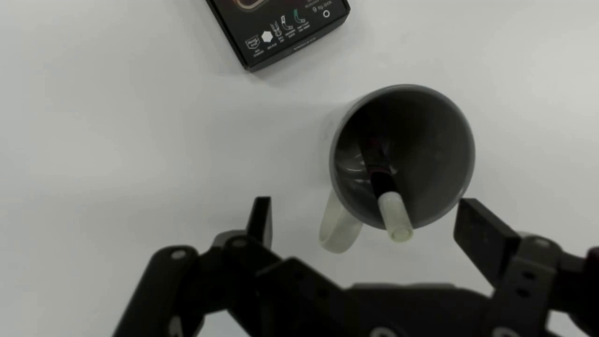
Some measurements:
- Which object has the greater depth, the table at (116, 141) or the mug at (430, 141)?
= table
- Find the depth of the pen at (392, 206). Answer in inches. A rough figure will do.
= 8
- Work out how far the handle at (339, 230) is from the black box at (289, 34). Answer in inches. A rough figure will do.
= 6
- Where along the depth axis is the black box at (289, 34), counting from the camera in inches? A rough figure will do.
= 11
